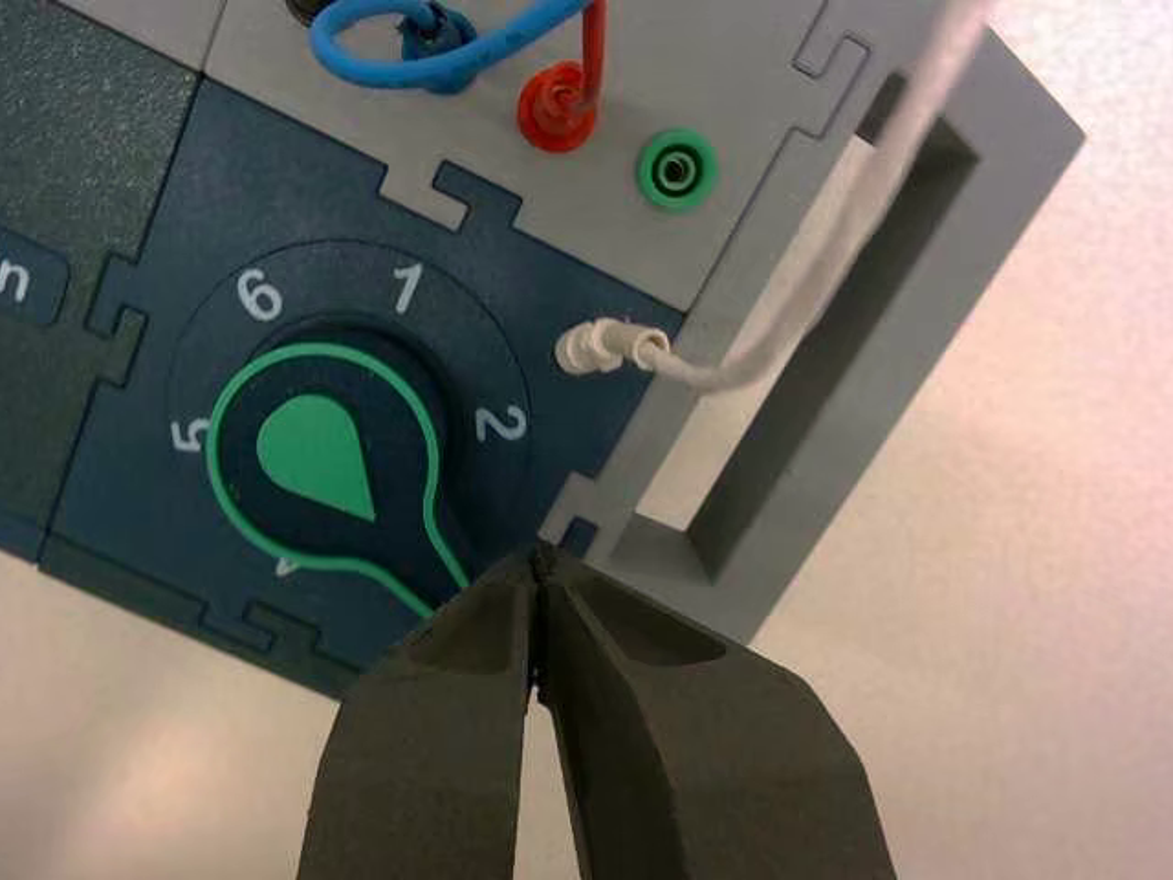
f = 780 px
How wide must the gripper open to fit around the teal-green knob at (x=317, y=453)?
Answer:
About 4.1 centimeters.
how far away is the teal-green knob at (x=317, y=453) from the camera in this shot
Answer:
About 13.5 centimeters.
